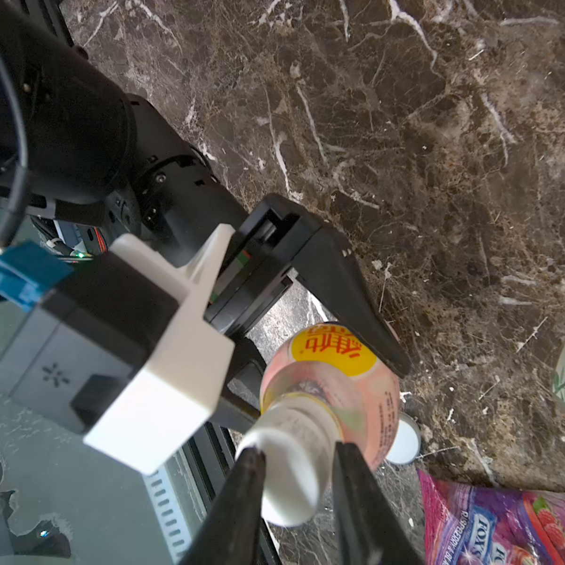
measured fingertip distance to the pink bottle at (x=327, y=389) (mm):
40
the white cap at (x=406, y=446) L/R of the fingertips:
right
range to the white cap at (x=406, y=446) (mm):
277
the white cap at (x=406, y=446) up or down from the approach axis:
down
